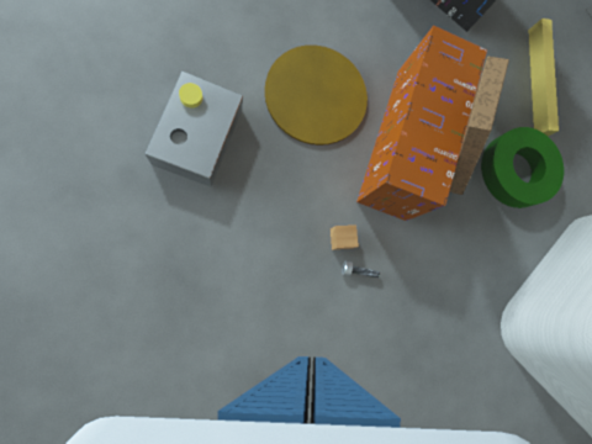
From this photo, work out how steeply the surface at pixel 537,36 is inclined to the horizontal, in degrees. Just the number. 88
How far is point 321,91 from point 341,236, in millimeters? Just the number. 122
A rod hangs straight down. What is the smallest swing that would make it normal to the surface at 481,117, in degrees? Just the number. 23
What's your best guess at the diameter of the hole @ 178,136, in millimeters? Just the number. 12
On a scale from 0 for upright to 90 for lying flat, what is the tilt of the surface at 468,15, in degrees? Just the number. 0
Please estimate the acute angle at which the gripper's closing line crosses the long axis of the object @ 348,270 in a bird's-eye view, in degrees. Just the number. 8
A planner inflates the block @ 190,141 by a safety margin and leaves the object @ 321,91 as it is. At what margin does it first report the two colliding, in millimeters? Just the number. 20
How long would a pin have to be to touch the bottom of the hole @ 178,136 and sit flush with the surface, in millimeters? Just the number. 7
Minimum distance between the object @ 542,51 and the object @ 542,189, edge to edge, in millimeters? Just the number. 6
